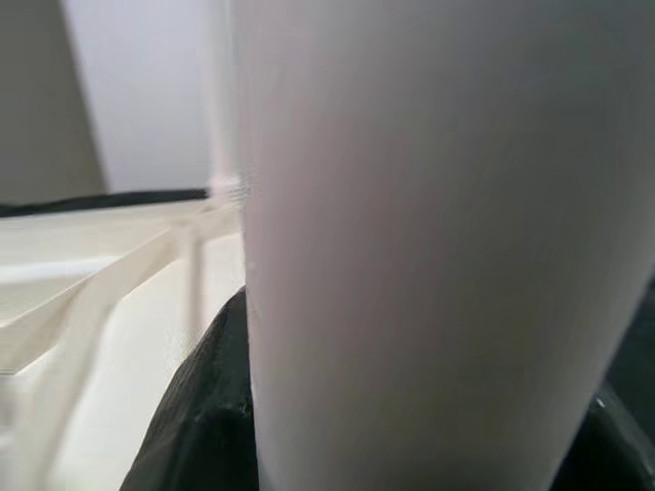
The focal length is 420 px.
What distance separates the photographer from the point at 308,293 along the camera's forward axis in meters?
0.057

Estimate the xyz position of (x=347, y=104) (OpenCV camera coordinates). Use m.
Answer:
(0.002, -0.015, 0.047)

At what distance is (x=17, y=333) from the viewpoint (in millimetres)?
263

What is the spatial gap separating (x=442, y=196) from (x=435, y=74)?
0.013 meters

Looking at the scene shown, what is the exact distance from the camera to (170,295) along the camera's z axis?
323mm

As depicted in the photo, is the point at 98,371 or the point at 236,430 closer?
the point at 236,430

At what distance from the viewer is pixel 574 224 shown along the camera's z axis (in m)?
0.050

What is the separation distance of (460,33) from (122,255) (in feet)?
1.353

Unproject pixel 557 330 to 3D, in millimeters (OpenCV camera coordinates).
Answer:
(32, 12, 57)

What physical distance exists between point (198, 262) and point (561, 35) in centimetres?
37.9

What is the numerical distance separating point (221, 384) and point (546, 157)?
0.172 feet

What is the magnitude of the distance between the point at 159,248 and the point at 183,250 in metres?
0.025

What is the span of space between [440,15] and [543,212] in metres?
0.025

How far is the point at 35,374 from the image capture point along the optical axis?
0.224 meters

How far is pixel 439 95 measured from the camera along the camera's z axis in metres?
0.044

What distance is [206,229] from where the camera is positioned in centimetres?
44.0

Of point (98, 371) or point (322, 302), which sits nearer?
point (322, 302)

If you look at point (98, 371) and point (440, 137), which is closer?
point (440, 137)

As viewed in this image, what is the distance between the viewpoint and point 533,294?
53 millimetres

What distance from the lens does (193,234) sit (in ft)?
1.428

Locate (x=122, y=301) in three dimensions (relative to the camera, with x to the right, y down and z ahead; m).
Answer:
(-0.153, 0.046, 0.311)
